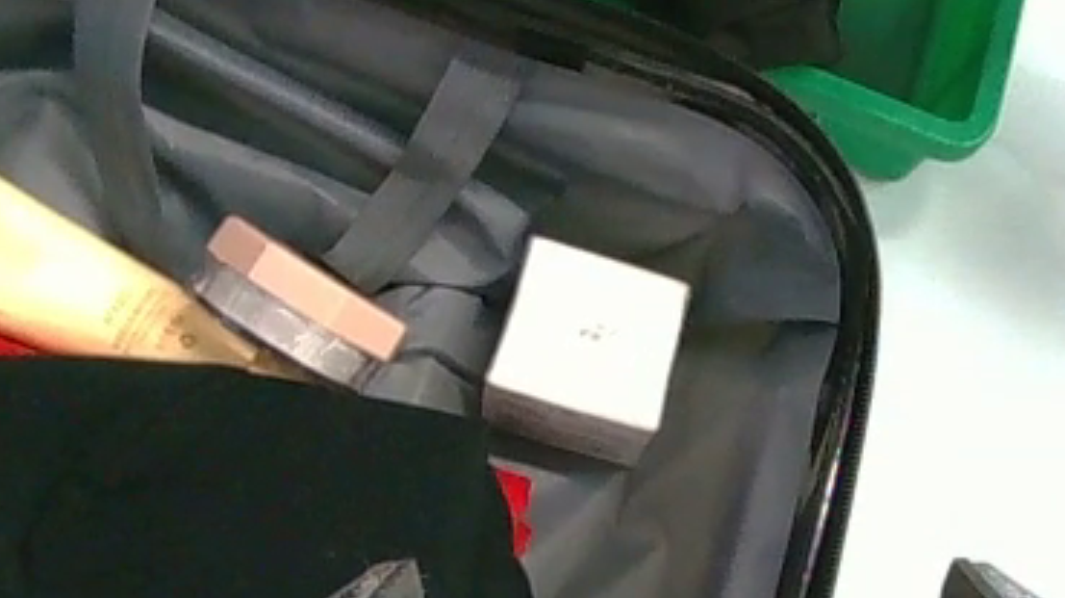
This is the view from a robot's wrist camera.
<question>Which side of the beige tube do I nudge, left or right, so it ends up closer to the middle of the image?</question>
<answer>left</answer>
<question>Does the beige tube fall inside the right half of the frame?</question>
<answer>no</answer>
